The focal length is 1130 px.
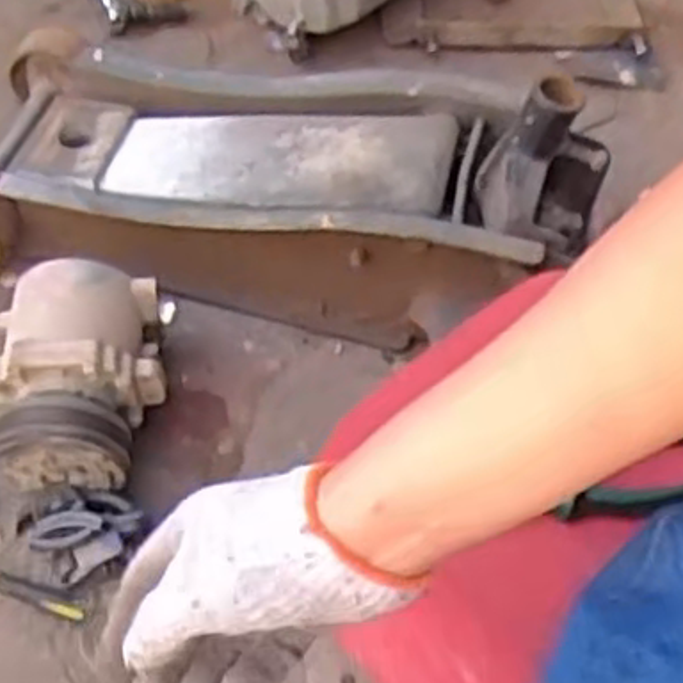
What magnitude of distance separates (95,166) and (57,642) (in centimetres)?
40.7

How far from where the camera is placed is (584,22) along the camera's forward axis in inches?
49.63

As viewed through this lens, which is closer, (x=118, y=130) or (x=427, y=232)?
(x=427, y=232)

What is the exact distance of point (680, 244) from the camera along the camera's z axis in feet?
1.265

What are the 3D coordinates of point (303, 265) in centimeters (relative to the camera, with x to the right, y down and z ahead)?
(-3.2, -6.3, 93.8)

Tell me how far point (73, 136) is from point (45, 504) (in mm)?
357

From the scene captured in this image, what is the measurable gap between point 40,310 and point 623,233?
1.773ft

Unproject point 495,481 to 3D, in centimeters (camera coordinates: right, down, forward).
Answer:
(5.5, 5.0, 41.5)

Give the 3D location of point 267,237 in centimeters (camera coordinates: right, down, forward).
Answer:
(-6.0, -8.5, 92.3)

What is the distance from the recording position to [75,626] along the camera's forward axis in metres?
0.807

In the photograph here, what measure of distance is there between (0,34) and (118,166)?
0.349 meters

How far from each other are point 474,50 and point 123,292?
543 mm

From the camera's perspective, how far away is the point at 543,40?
123.6 centimetres

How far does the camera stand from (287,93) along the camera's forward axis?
3.344 ft

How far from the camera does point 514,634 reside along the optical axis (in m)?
0.614

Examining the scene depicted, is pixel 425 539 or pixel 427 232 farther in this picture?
pixel 427 232

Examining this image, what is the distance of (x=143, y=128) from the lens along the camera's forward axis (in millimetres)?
1023

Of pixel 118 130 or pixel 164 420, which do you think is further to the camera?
pixel 118 130

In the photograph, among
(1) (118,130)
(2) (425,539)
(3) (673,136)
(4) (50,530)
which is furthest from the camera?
(3) (673,136)

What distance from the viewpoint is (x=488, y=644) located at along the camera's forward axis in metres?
0.623

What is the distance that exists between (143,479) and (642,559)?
0.505 m

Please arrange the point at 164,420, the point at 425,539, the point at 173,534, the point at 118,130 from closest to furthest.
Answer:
the point at 425,539
the point at 173,534
the point at 164,420
the point at 118,130

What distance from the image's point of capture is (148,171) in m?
0.985
